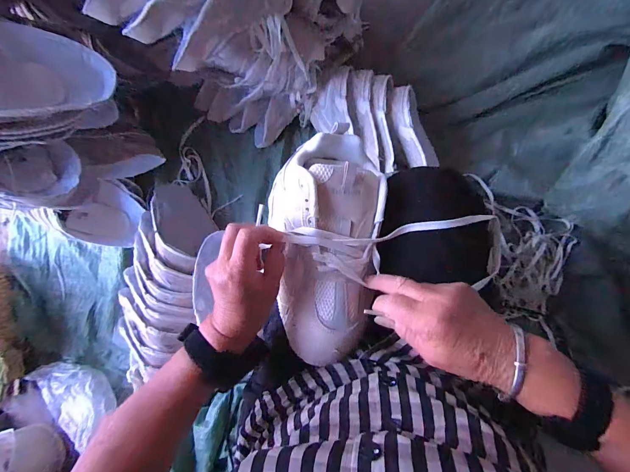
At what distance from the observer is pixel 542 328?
27.16 inches

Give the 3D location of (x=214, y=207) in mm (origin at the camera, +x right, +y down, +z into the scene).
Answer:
(-254, -71, 801)

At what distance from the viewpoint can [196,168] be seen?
0.820 meters

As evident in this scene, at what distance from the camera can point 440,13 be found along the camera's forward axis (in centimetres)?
75.0

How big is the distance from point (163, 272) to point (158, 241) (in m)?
0.068

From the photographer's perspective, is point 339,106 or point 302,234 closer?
point 302,234

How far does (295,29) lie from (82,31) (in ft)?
1.593

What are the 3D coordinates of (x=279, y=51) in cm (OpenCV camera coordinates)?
(-5.9, -30.5, 52.6)

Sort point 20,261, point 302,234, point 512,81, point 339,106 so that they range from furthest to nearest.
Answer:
point 20,261 → point 512,81 → point 339,106 → point 302,234

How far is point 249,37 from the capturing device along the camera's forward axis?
1.762 ft

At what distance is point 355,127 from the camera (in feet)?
2.091

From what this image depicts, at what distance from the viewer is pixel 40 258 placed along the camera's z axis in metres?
0.861

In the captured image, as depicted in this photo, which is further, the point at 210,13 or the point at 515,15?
the point at 515,15

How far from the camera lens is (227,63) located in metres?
0.582

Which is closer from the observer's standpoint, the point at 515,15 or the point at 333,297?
the point at 333,297

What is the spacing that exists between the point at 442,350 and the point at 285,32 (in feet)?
1.703

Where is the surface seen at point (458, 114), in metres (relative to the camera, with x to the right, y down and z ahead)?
(0.339, -0.286, 0.748)

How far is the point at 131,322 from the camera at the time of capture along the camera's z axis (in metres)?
0.692

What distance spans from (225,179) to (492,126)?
648mm

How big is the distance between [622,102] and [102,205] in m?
1.028

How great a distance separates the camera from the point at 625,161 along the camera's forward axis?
467mm

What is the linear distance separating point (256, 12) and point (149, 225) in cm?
48.6

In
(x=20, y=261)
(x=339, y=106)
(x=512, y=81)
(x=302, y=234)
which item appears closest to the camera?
(x=302, y=234)
